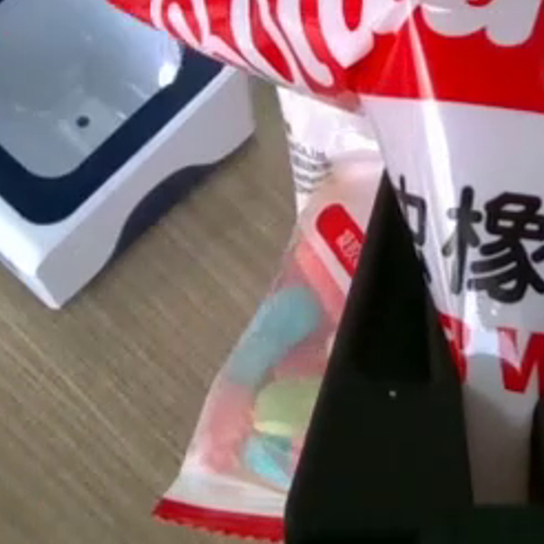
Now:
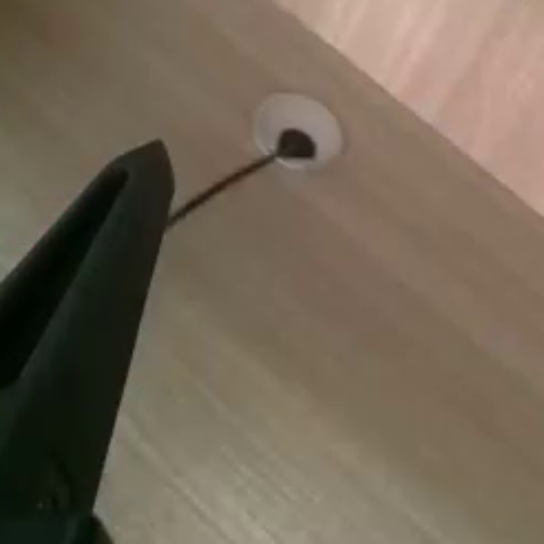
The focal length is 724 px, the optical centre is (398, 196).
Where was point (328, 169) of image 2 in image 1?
out of view
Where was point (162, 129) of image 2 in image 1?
out of view
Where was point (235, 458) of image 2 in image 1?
hidden
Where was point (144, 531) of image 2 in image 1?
hidden
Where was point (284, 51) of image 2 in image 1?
out of view
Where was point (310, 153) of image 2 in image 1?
out of view
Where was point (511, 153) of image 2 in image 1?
out of view
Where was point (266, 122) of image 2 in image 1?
out of view
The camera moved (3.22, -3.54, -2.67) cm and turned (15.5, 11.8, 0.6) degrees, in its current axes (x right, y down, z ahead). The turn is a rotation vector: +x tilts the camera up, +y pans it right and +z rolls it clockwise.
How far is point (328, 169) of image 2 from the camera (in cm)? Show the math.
Same point in image 1: out of view, so can't triangulate
Depth ~ 44.3 cm
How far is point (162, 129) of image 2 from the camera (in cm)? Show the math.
Same point in image 1: out of view, so can't triangulate
Depth ~ 41.5 cm
